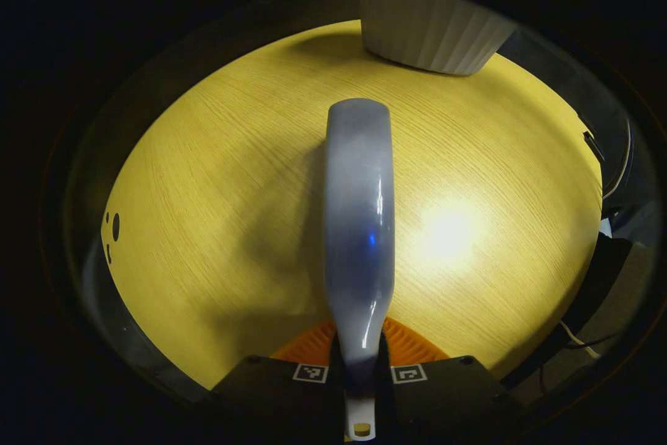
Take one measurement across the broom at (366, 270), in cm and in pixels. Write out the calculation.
Real size ~ 3.5 cm
Edges: (325, 270), (394, 270)
Size in pixels = 394 - 325 = 69 px
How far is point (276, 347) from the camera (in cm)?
14.6
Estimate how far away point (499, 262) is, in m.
0.155
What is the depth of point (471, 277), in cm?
15.4
